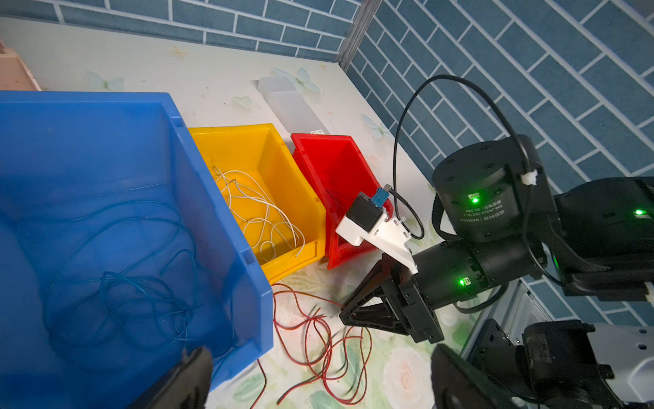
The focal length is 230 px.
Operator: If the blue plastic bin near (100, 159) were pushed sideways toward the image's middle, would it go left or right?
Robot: Right
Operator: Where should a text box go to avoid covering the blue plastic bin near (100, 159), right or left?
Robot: Right
